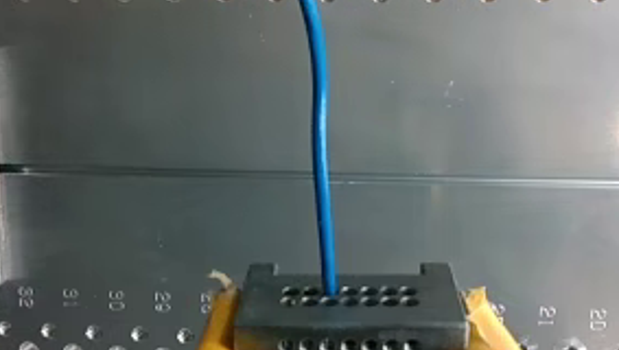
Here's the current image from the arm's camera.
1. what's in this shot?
A blue wire runs down into a dark block with rows of holes, in front of a grey metal surface with numbers and holes along it.
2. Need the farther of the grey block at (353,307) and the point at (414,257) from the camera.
The point at (414,257)
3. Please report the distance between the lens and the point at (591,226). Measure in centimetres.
About 25.4 cm
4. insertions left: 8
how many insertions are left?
There are 8 insertions left.
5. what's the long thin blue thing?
It looks like a wire or cable.
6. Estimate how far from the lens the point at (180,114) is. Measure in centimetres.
About 26.9 cm
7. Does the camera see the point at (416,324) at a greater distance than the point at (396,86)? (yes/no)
No
